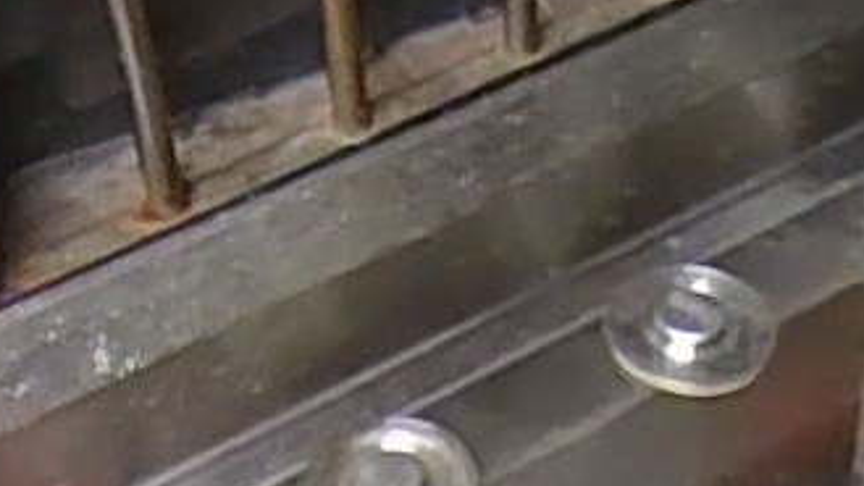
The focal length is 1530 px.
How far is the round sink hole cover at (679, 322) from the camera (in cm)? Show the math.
Opposite edges: (602, 330), (777, 330)
True size: about 9.1 cm
Size in pixels = 777 - 602 = 175 px
Depth = focal length * true size / size in pixels = 1530 * 9.1 / 175 = 79.6 cm
